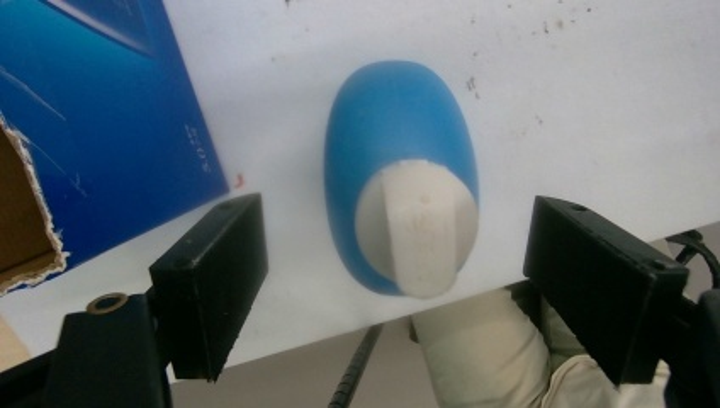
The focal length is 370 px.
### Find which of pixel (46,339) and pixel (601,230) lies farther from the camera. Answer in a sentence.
Pixel (46,339) is further away.

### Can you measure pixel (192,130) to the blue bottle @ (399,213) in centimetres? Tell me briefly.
Best guess: 20.4 cm.

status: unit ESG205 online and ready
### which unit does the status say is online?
it's unit ESG205.

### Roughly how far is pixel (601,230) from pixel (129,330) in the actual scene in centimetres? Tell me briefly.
Close to 9.5 cm.

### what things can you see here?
blue bottle with a white top, blue cardboard box, white table, black gripper jaws, part of a person

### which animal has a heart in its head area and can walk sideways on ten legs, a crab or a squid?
a crab

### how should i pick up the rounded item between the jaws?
grip its sides gently, don't squeeze hard

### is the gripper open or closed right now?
the gripper is open.

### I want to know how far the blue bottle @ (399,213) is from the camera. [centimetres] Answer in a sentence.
Its depth is about 9.0 cm.

